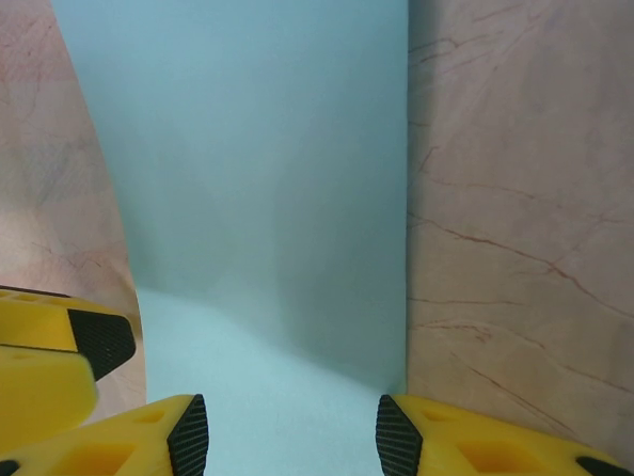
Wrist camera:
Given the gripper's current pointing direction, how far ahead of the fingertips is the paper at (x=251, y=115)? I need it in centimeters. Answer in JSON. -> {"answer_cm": 2.7}
